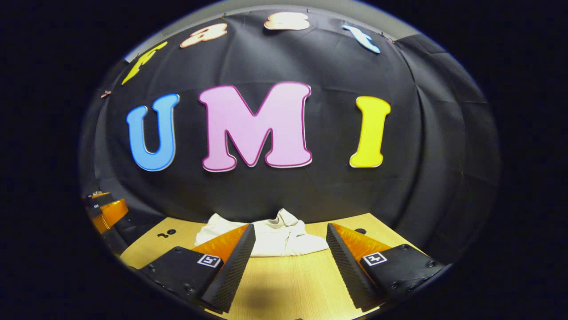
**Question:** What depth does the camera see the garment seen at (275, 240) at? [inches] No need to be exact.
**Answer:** Roughly 18 in.

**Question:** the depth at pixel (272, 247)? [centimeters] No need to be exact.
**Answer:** Looks like 42 cm.

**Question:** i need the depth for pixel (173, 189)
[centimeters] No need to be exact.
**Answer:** Close to 48 cm.

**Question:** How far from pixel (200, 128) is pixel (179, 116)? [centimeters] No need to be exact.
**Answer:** Around 12 cm, point to point.

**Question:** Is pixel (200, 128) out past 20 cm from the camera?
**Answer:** Yes.

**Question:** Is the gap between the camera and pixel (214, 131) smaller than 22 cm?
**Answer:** No.

